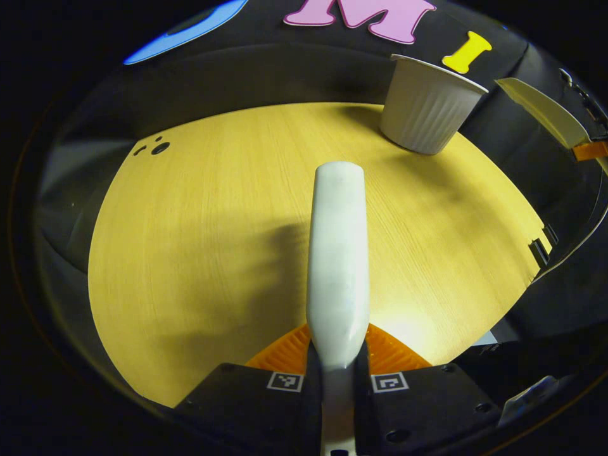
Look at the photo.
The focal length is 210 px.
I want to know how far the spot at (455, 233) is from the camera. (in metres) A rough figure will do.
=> 0.25 metres.
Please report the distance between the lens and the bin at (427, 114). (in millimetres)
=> 270 millimetres.
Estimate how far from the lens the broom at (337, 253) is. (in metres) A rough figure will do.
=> 0.11 metres.
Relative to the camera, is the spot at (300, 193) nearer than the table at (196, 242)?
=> No.
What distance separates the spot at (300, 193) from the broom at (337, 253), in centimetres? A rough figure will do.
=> 18 centimetres.
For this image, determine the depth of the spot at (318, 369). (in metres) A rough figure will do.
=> 0.08 metres.
